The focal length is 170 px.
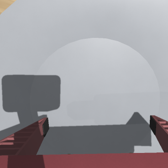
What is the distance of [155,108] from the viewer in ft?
0.64

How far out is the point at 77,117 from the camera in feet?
0.65

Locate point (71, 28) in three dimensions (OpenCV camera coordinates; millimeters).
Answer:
(-13, -54, 170)

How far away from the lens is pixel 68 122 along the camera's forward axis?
0.655ft

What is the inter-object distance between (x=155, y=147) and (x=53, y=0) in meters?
0.19

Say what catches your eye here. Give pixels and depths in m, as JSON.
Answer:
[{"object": "plate", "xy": [93, 73], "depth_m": 0.185}]

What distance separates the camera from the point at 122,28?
0.554 ft

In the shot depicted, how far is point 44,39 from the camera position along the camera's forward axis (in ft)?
0.56

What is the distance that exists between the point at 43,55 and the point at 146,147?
159 mm

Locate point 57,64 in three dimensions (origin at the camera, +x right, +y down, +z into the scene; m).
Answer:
(-0.028, -0.020, 0.183)

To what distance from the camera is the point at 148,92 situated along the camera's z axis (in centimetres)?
19.0

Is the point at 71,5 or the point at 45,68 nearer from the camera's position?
the point at 71,5

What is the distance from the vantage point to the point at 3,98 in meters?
0.18

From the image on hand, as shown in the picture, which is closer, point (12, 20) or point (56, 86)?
point (12, 20)

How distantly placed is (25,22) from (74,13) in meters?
0.05

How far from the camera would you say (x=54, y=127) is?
0.20m

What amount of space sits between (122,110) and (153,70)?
57 mm
